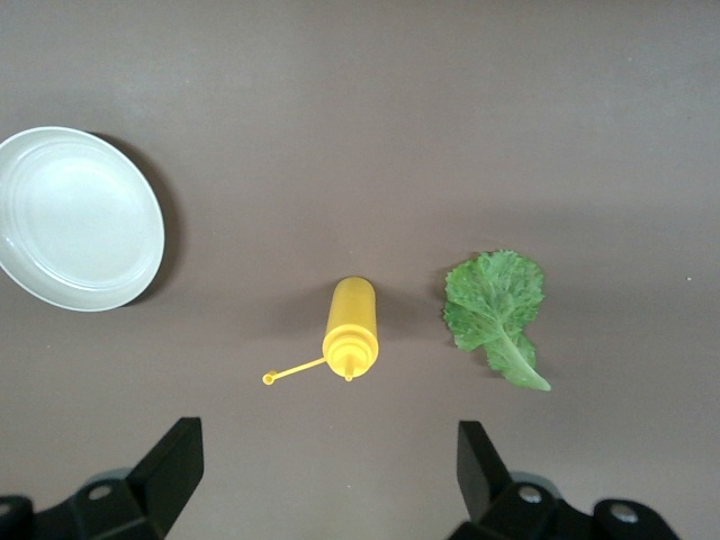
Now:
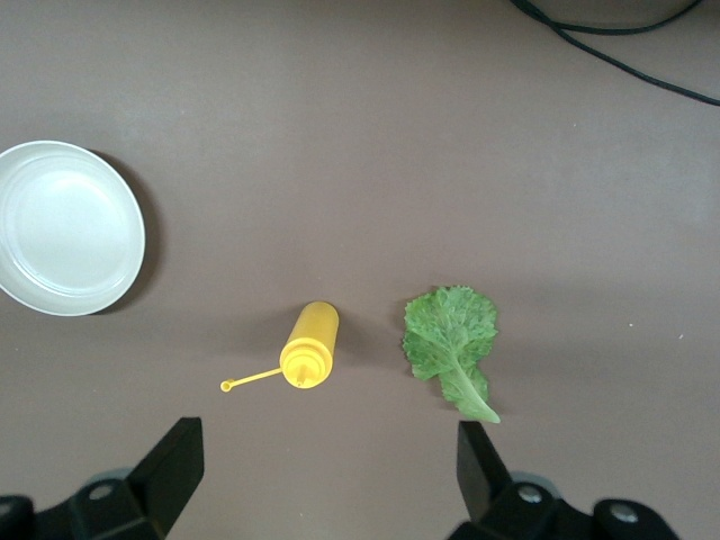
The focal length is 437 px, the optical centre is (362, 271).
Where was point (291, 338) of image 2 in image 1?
[332, 323]
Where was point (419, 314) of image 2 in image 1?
[460, 283]
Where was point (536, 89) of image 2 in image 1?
[584, 20]
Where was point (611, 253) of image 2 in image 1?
[669, 203]
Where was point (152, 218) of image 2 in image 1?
[168, 202]
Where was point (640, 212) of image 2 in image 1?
[704, 153]
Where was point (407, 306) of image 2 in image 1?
[448, 276]
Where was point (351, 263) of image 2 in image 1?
[384, 234]
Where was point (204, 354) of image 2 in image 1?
[237, 339]
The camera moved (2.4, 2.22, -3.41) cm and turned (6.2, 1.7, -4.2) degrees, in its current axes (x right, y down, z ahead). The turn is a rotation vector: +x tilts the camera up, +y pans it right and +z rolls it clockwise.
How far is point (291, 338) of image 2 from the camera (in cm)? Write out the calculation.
In image 1: (332, 323)
Lens distortion: small
With the camera's turn undone = (332, 323) rotated by (-6.2, -1.7, 4.2) degrees = (313, 369)
Shift in y = 369 - 338 = 31 px
Pixels from centre = 369 - 271 = 98 px
Depth = (focal length * move down - pixels from centre * move ahead) / shift = (437 * 2.22 - 98 * (-3.41)) / 31 = (970.14 - (-334.18)) / 31 = 1304.32 / 31 = 42.1 cm
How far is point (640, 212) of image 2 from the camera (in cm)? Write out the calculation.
In image 1: (704, 153)
Lens distortion: small
With the camera's turn undone = (704, 153) rotated by (-6.2, -1.7, 4.2) degrees = (683, 228)
Shift in x = 683 - 640 = 43 px
Pixels from centre = 683 - 362 = 321 px
Depth = (focal length * move right - pixels from centre * move ahead) / shift = (437 * 2.4 - 321 * (-3.41)) / 43 = (1048.8 - (-1094.61)) / 43 = 2143.41 / 43 = 49.8 cm
